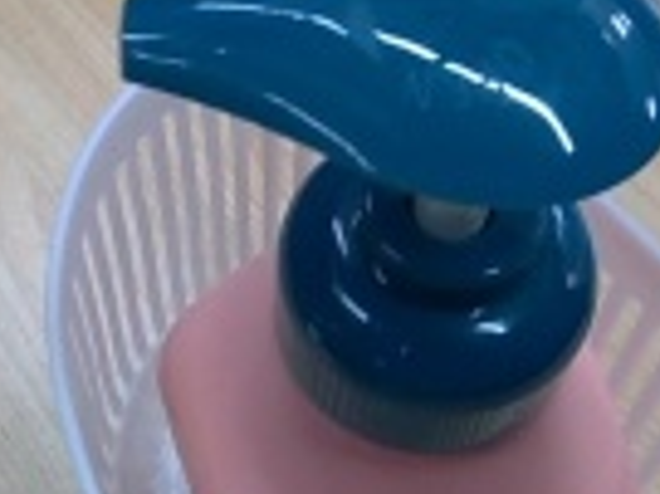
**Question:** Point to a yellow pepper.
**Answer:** I can't find the yellow pepper in this picture.

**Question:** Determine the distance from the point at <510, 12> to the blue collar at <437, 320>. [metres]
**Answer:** I'd say 0.041 m.

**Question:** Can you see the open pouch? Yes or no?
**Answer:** No.

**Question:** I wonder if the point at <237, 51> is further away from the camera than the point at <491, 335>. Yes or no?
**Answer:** No.

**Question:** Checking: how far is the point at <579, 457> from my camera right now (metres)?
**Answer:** Looks like 0.148 m.

